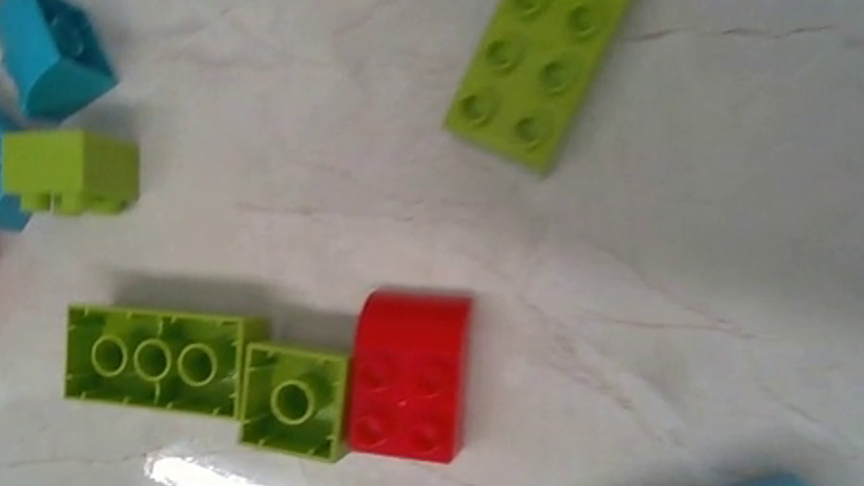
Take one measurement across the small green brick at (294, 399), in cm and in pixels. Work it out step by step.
Actual span ≈ 3.1 cm
Opposite edges: (288, 452), (301, 349)
Apparent span = √((301 − 288)² + (452 − 349)²) = 104 px
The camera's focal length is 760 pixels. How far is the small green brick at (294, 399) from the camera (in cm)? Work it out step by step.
Depth = focal length × actual span / apparent span = 760 × 3.1 / 104 = 22.7 cm
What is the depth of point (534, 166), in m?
0.21
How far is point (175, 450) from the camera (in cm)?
26.1
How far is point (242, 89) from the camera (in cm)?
25.1
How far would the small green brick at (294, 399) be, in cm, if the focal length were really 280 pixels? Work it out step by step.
Depth = focal length × actual span / apparent span = 280 × 3.1 / 104 = 8.3 cm
